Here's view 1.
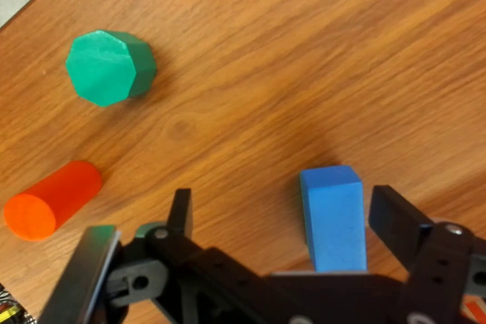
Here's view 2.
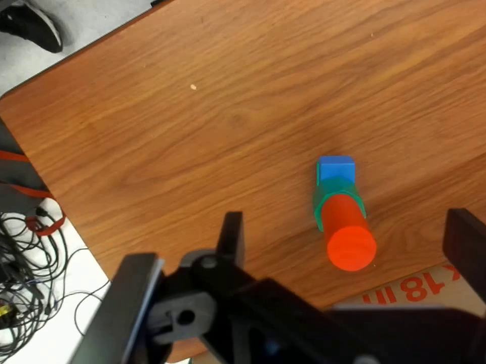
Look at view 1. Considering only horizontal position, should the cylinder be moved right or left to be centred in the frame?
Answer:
right
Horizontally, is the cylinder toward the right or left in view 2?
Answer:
right
